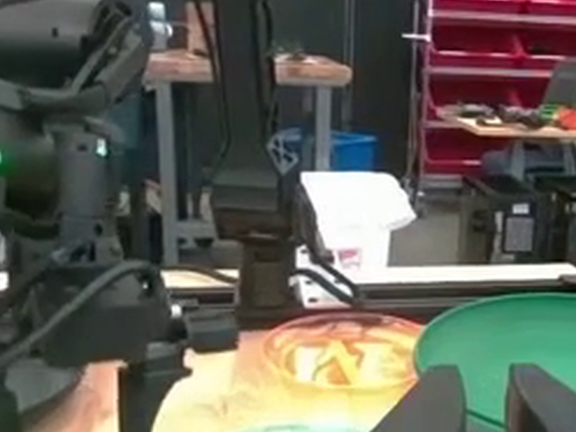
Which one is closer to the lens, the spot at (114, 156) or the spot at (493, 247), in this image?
That would be the spot at (114, 156).

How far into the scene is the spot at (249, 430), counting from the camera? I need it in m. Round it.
Roughly 0.5 meters from the viewpoint.

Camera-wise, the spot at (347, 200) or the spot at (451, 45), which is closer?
The spot at (347, 200), it seems.

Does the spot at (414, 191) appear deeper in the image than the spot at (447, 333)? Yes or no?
yes

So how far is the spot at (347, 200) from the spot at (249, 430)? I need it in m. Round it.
1.8 meters

